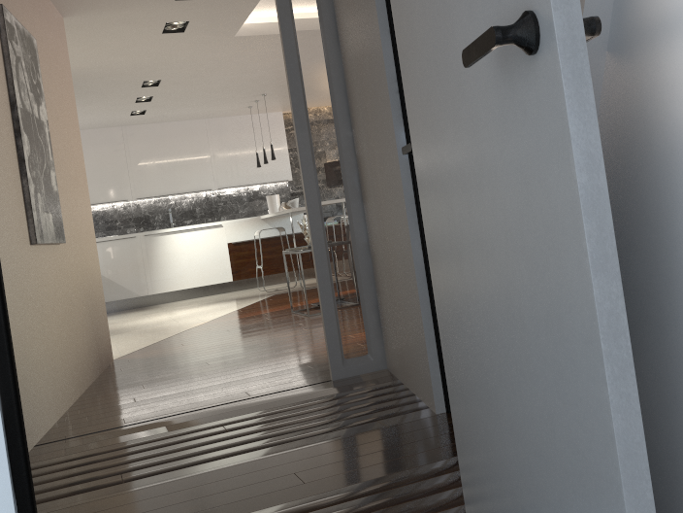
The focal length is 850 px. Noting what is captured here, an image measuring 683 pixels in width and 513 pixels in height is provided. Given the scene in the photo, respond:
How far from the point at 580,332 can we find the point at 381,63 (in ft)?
7.18

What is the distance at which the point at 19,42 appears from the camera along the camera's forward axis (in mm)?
4507

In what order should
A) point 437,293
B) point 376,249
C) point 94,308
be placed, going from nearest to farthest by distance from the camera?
1. point 437,293
2. point 376,249
3. point 94,308

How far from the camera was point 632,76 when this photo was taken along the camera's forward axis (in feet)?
4.04

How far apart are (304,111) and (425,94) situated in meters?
2.40

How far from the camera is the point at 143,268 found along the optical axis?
1183 cm

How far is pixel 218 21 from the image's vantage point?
6.97 metres

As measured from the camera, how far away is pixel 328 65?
13.7 feet

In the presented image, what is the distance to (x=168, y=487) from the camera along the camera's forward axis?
9.19ft

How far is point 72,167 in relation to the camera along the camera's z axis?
5792mm

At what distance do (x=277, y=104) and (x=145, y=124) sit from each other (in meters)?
1.88

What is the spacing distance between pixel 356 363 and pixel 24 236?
1.67 metres

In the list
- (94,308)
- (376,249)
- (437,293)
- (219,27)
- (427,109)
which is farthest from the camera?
(219,27)

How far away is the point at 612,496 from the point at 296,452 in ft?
6.37

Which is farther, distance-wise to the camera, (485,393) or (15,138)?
(15,138)

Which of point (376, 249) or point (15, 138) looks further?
point (15, 138)

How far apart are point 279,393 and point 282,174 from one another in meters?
8.88

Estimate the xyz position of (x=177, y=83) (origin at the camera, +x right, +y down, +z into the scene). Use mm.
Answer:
(-1777, -1889, 9407)

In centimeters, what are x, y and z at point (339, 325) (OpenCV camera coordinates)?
(-1, 33, 419)

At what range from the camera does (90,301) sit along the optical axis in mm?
5773

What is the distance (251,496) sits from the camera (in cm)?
254

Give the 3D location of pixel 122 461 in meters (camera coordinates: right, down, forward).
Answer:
(-0.79, 0.74, 3.25)

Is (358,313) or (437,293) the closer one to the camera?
(437,293)
